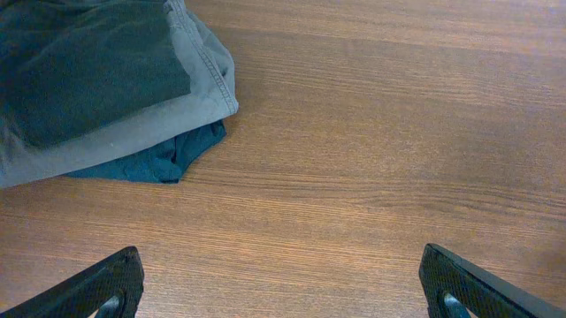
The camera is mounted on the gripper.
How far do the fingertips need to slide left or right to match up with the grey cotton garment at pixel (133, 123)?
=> 16.6 centimeters left
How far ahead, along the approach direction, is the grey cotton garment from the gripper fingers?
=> ~22.9 centimeters
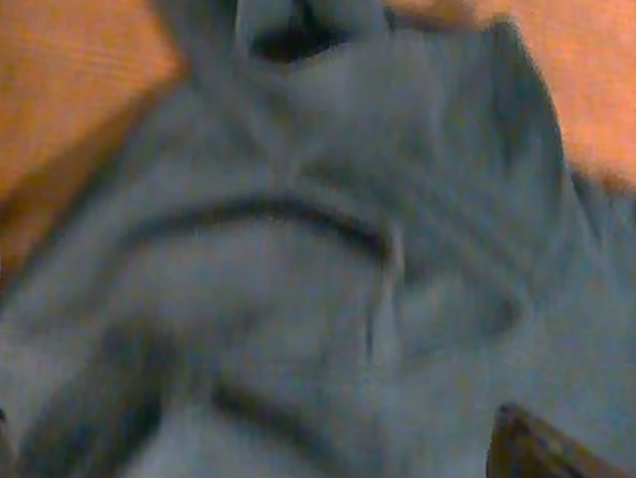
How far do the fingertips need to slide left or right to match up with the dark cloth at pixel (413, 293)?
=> 5.9 centimeters right
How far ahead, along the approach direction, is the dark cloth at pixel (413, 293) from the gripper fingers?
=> ~13.0 centimeters
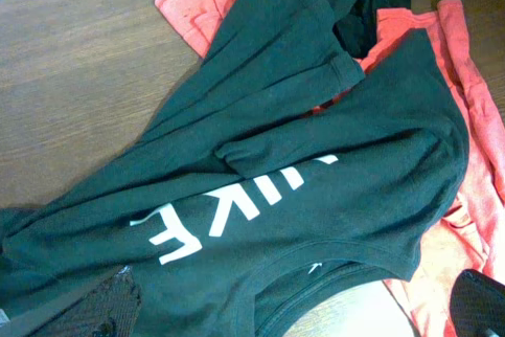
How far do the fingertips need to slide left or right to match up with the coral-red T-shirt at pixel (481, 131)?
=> 23.8 centimeters right
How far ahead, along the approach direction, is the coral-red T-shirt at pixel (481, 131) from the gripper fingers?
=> ~34.1 centimeters
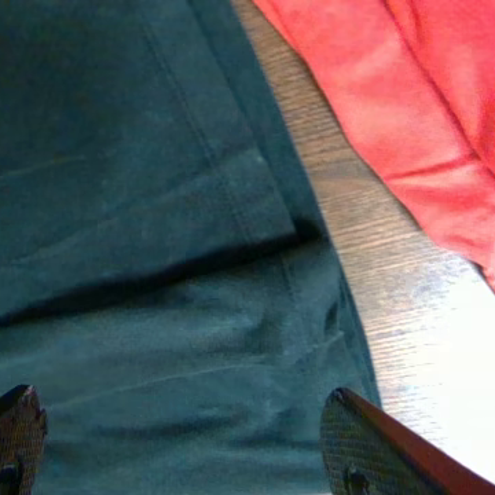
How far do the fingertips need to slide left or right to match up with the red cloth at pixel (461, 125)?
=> 10.6 centimeters right
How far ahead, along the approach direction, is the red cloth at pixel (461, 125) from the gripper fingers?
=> ~10.2 centimeters
